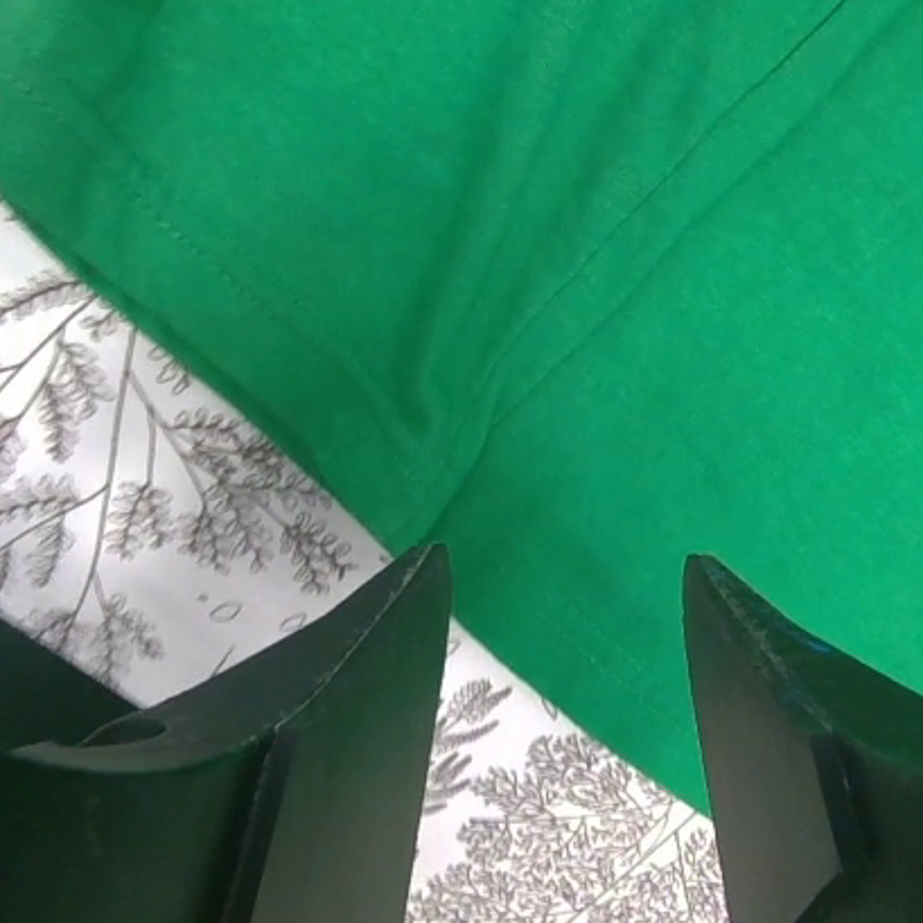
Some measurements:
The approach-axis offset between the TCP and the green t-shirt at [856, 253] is 0.07 meters.
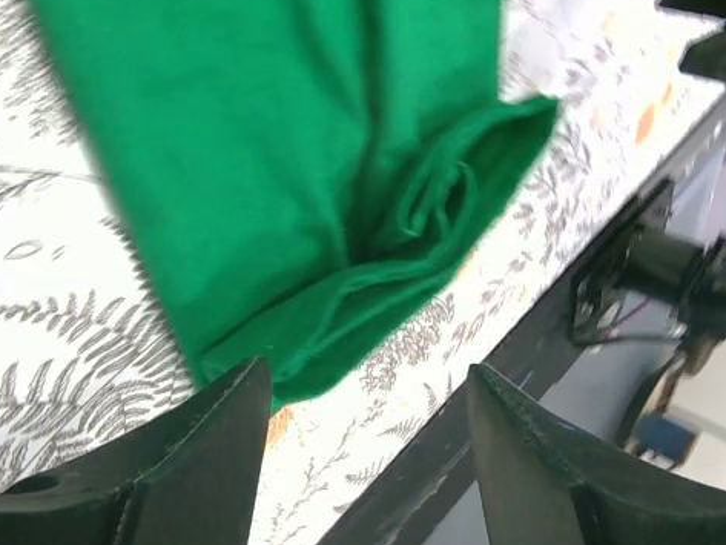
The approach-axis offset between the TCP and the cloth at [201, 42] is 0.09 meters.
